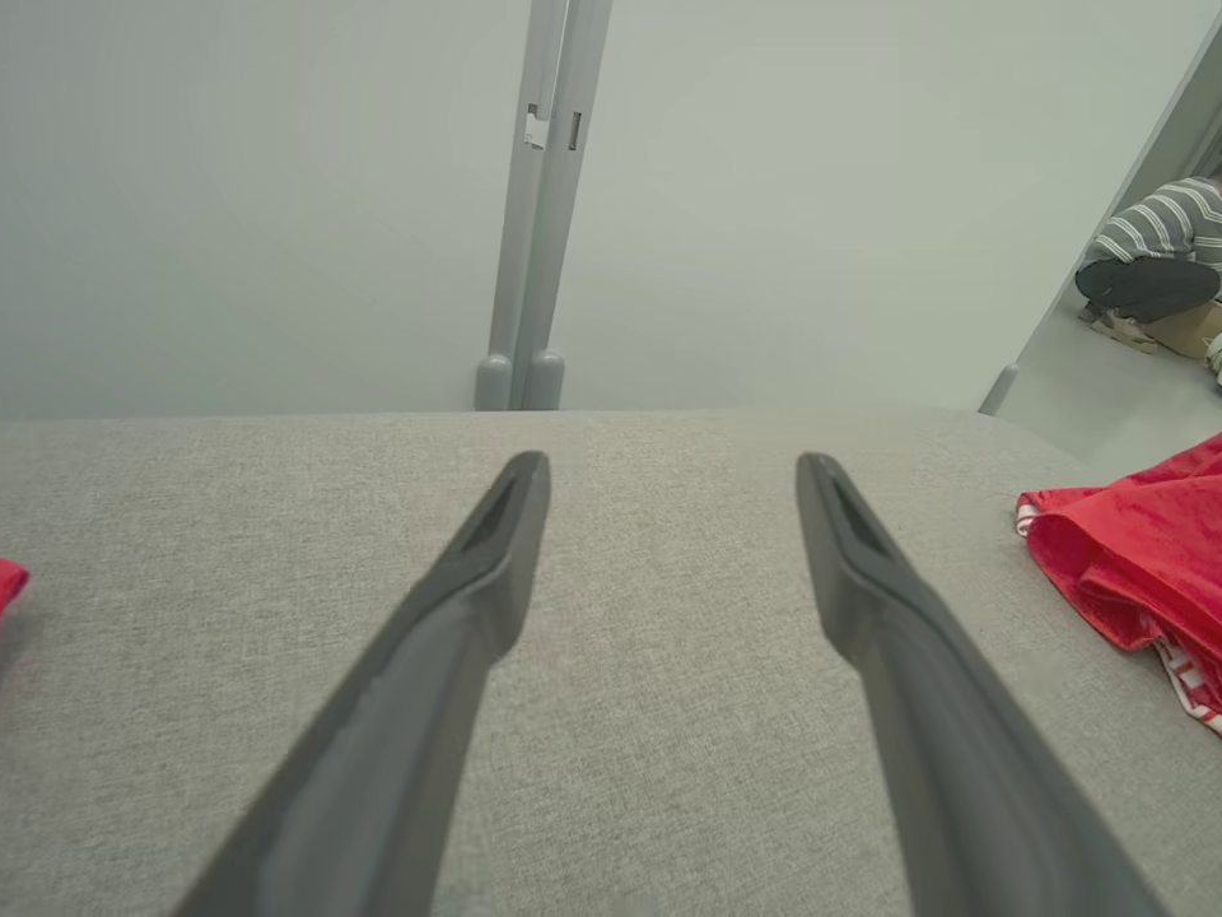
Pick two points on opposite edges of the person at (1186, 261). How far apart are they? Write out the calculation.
Real span ≈ 51.5 cm
Endpoints: (1138, 201), (1215, 297)
Apparent span = √((1215 - 1138)² + (297 - 201)²) = 123 px
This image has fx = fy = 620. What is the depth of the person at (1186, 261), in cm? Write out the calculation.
Distance = focal length × real span / apparent span = 620 × 51.5 / 123 = 259.6 cm
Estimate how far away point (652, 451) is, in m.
0.366
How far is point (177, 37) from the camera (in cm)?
40.9
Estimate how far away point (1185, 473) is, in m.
0.365
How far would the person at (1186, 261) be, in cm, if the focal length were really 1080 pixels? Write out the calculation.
Distance = focal length × real span / apparent span = 1080 × 51.5 / 123 = 452.2 cm
